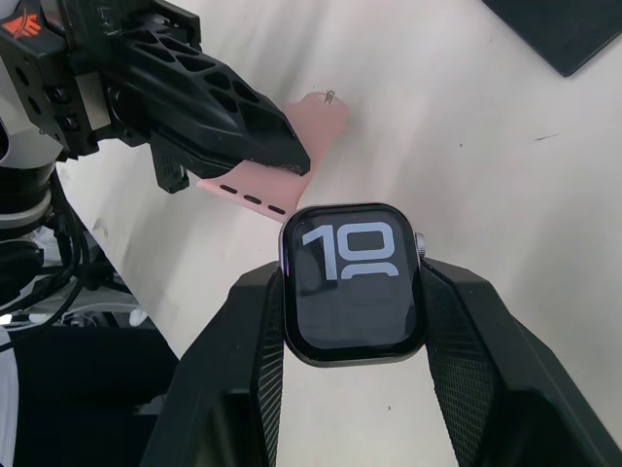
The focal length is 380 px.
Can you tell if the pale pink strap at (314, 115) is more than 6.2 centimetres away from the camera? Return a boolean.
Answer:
true
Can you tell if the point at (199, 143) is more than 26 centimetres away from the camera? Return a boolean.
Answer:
false
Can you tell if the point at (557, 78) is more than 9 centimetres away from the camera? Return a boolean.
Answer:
true
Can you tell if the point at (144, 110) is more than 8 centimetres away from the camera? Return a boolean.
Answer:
true
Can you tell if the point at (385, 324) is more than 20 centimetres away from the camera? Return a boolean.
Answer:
false
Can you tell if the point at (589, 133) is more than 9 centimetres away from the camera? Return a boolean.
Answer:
true
